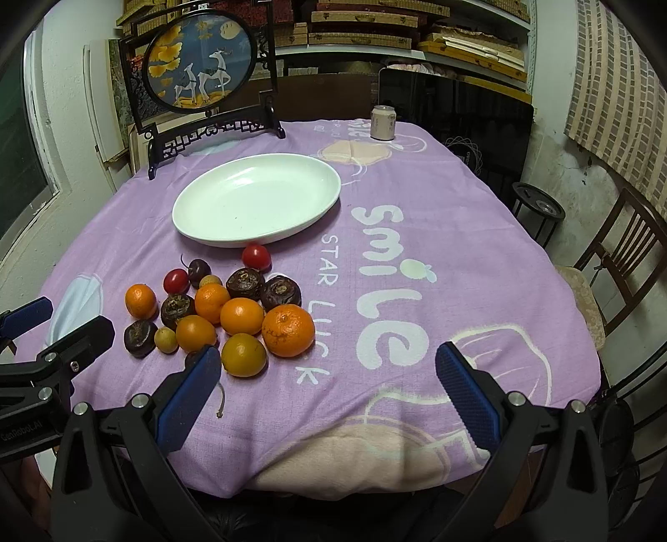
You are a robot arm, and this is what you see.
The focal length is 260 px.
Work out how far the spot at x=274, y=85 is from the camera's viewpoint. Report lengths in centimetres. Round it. 56 centimetres.
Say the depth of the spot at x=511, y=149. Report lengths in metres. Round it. 1.12 metres.
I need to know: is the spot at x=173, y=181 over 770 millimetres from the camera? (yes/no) No.
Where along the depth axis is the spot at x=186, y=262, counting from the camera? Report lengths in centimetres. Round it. 29 centimetres.
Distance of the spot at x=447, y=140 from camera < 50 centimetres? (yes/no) No.
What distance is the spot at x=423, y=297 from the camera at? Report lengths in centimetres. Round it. 25 centimetres.
